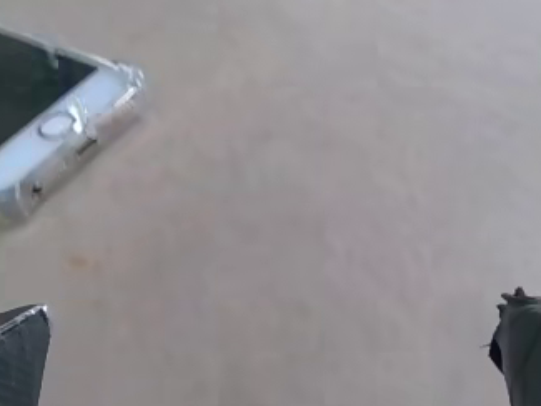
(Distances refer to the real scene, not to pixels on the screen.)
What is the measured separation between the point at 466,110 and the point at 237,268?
0.250ft

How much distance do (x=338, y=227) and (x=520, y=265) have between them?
3.9cm

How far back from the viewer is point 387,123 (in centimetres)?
17.7

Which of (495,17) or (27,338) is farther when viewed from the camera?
(495,17)

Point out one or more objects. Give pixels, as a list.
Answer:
- clear plastic phone case (124, 87)

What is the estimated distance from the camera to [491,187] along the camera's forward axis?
158 mm

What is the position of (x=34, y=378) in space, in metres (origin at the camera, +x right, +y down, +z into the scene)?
(-0.033, 0.025, 0.088)

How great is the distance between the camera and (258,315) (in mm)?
136

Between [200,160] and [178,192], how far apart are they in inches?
0.48

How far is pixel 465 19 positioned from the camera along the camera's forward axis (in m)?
0.206

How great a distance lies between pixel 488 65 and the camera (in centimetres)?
19.0

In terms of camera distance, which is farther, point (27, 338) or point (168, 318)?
point (168, 318)

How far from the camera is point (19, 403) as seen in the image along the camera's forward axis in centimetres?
8.2

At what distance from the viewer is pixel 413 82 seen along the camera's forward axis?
0.618 ft

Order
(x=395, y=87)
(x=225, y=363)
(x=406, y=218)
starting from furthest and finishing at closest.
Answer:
(x=395, y=87)
(x=406, y=218)
(x=225, y=363)

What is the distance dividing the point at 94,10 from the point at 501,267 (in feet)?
0.526

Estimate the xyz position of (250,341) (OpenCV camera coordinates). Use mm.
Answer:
(-4, 28, 131)

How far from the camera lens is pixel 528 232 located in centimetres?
14.8
